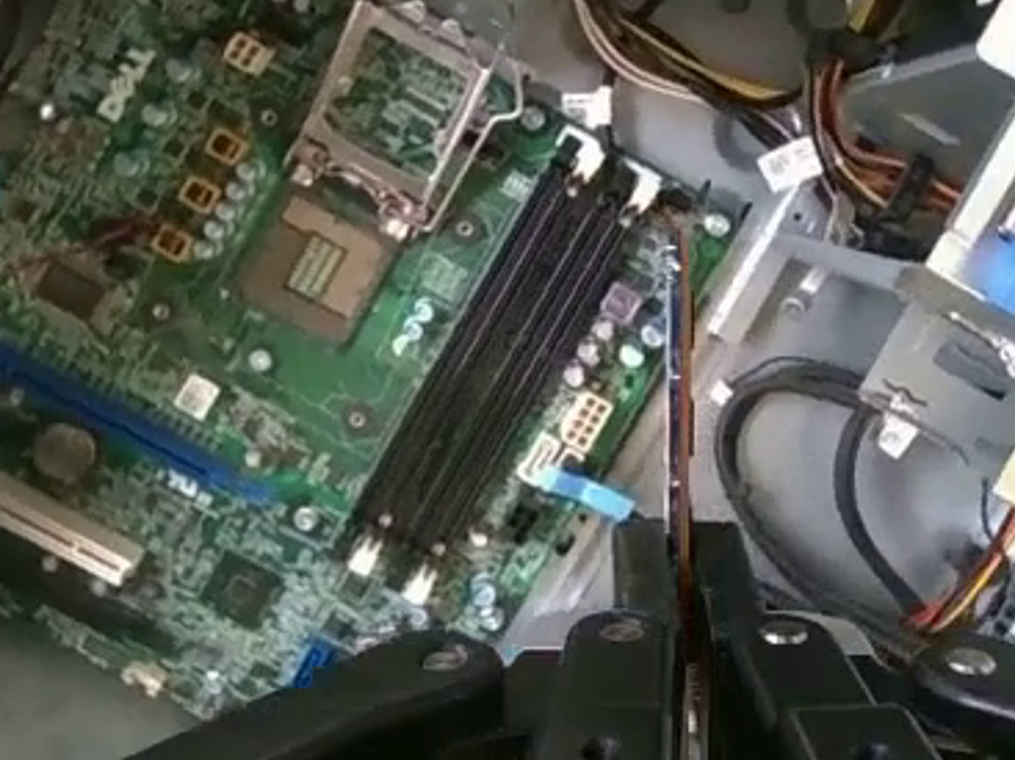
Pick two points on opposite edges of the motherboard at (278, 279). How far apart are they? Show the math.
True size ≈ 24.8 cm
Opposite edges: (98, 663), (405, 10)
Apparent size = √((405 - 98)² + (663 - 10)²) = 722 px
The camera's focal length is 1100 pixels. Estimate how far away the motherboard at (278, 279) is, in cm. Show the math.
Distance from the camera = focal length · true size / apparent size = 1100 · 24.8 / 722 = 37.8 cm
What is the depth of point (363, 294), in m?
0.368
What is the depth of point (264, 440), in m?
0.373
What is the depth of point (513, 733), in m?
0.107
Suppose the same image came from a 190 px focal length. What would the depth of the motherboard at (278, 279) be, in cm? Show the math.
Distance from the camera = focal length · true size / apparent size = 190 · 24.8 / 722 = 6.5 cm
